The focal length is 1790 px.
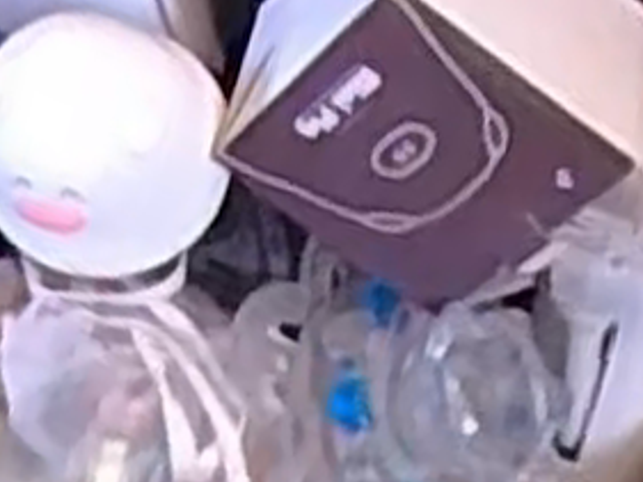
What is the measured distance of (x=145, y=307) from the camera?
684 millimetres

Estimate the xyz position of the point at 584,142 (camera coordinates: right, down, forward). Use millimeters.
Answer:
(89, -34, 628)

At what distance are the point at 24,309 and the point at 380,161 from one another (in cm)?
14.3

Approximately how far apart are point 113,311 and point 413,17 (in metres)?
0.16

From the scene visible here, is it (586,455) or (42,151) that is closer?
(42,151)

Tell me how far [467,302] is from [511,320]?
1.08 inches

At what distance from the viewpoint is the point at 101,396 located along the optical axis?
2.044 feet

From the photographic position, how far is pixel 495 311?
0.68 meters

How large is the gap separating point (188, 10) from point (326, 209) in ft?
0.53

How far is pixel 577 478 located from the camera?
29.62 inches

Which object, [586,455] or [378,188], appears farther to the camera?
[586,455]

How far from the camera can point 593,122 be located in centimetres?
62.3

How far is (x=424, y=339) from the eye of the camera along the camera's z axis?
2.240 feet

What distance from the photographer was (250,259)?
711 millimetres

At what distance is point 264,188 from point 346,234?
38 millimetres

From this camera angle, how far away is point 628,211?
2.300 ft

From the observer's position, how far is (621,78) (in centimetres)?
64.4

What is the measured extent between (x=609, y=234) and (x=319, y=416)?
5.07 inches

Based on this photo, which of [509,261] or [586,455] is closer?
[509,261]

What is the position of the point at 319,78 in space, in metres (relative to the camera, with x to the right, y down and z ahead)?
(-0.001, -0.058, 0.638)

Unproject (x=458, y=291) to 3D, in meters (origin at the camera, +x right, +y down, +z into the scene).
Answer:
(0.050, 0.018, 0.678)
